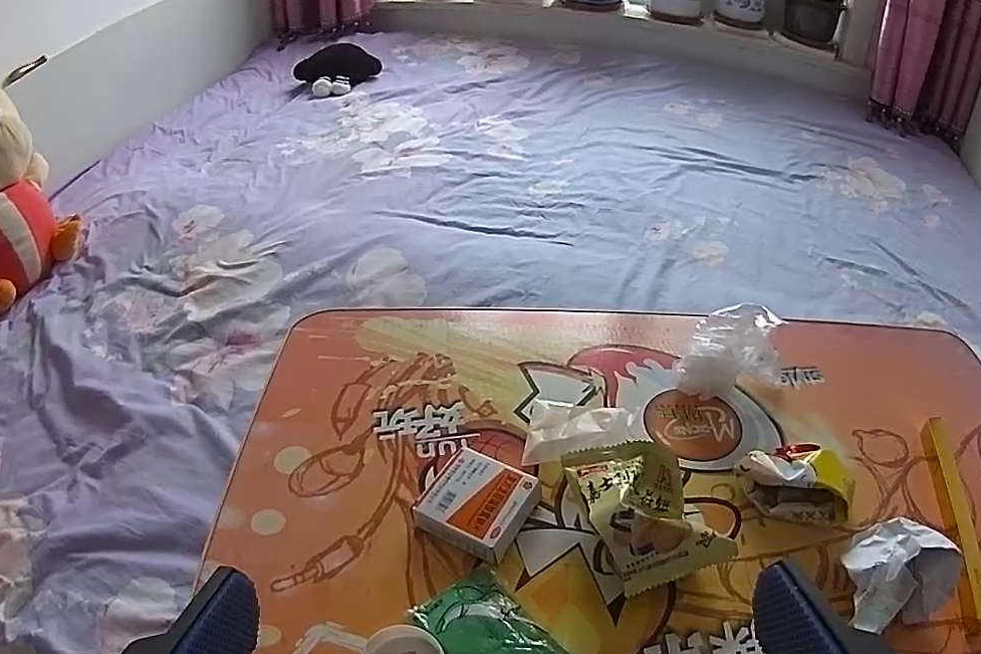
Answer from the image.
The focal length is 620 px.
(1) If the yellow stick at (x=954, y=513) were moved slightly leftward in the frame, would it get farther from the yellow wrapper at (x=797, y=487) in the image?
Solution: No.
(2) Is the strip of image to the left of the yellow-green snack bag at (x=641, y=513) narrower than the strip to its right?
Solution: No.
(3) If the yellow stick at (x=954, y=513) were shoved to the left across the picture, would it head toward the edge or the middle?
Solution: The middle.
